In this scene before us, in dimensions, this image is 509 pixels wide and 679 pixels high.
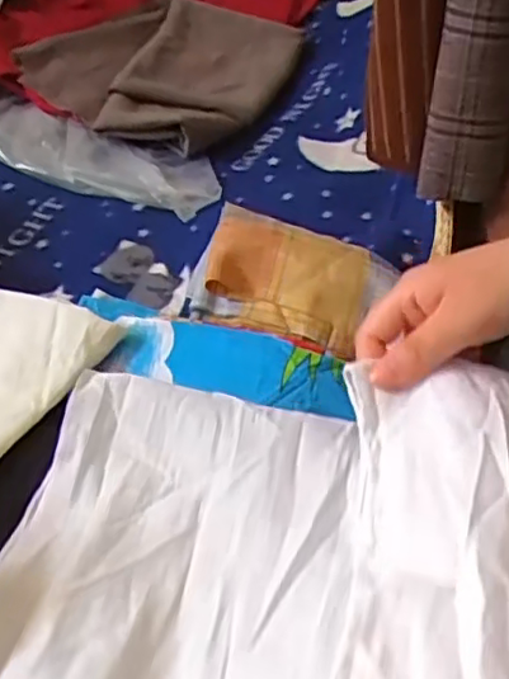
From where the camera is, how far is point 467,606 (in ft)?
0.981

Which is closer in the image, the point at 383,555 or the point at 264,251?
the point at 383,555

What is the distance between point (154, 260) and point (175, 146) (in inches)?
6.19

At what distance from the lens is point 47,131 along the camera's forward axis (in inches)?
30.39

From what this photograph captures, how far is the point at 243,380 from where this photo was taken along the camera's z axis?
1.751 ft

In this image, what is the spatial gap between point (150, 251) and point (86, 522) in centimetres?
30.6

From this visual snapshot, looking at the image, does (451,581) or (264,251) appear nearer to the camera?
(451,581)

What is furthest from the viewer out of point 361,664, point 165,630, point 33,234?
point 33,234

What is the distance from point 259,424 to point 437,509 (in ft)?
0.443

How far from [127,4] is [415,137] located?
0.523 metres

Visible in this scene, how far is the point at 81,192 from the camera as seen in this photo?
0.713 m

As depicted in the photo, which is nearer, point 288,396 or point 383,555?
point 383,555

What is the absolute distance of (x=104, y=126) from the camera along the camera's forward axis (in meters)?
0.733

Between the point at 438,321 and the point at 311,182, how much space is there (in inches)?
15.20

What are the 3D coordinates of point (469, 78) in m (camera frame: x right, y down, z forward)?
(0.159, -0.194, 0.546)

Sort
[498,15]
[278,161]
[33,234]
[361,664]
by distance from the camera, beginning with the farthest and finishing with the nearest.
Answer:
[278,161] → [33,234] → [498,15] → [361,664]

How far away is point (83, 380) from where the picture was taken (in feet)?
1.563

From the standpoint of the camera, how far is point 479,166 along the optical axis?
0.601 meters

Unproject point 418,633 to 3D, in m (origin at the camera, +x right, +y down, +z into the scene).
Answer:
(0.062, 0.111, 0.289)

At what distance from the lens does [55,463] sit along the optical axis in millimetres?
457

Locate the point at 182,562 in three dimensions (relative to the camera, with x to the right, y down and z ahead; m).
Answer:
(-0.038, 0.118, 0.404)

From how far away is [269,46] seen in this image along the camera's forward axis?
922 mm

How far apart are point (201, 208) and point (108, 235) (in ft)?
0.296
